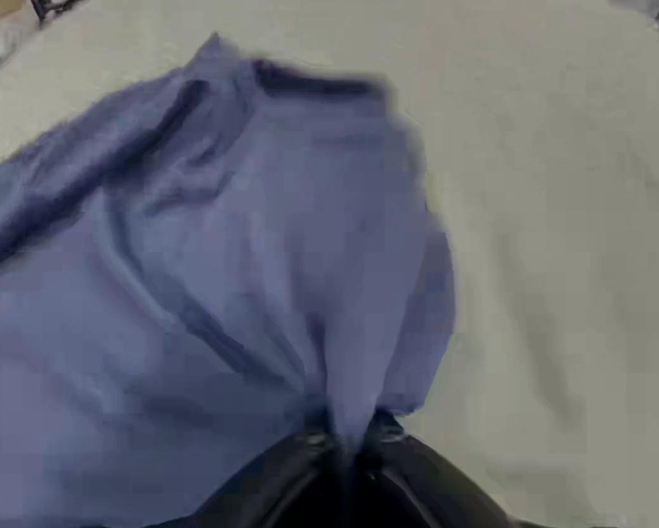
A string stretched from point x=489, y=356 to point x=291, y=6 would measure 36.9 cm.
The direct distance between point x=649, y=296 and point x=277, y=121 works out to 24.3 cm.
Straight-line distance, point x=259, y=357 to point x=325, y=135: 11.7 cm.
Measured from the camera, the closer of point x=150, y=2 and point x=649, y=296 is point x=649, y=296.
